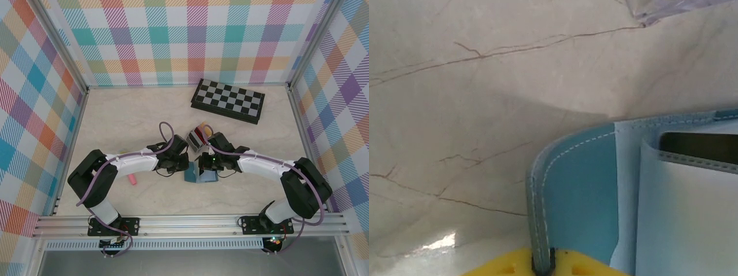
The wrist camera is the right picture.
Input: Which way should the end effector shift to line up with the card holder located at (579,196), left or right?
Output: right
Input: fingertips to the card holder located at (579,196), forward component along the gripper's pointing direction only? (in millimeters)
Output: 30
